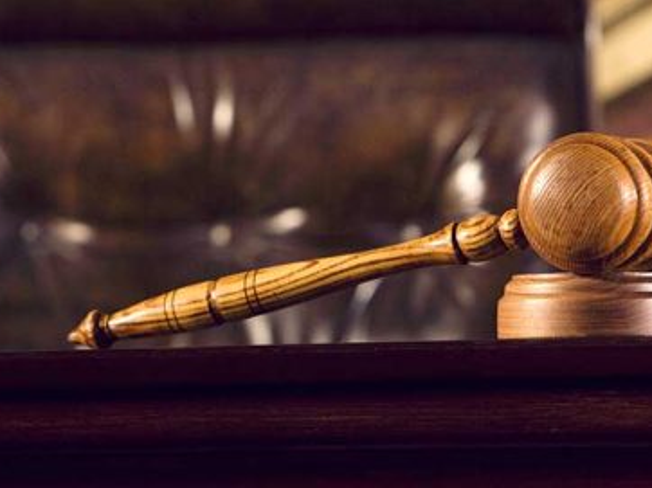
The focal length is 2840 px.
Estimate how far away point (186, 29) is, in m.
2.081
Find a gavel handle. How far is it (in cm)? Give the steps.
Location: (298, 281)
Endpoints: (67, 335), (517, 227)
Span in pixels = √((517 − 67)² + (335 − 227)²) = 463 px
Actual span ≈ 21.5 cm
Depth = focal length × actual span / span in pixels = 2840 × 21.5 / 463 = 131.9 cm
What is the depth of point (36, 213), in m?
2.052
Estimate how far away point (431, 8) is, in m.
2.032
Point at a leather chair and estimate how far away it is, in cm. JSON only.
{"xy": [204, 38], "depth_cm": 208.9}
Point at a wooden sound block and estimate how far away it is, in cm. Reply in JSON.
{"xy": [604, 307], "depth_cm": 128.0}
